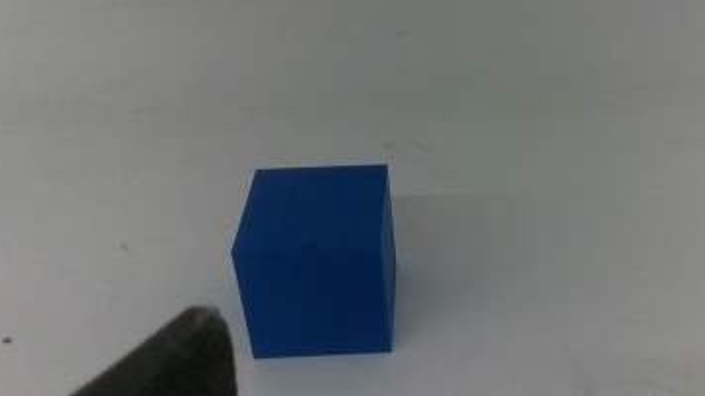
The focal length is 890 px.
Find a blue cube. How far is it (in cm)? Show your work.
Location: (316, 261)
Edges: (309, 169), (317, 356)
Size in pixels = √((317 - 309)² + (356 - 169)²) = 187 px
True size ≈ 6.8 cm
Distance from the camera = focal length · true size / size in pixels = 890 · 6.8 / 187 = 32.4 cm
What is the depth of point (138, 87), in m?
0.505
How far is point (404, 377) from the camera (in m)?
0.314
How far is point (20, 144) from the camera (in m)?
0.455
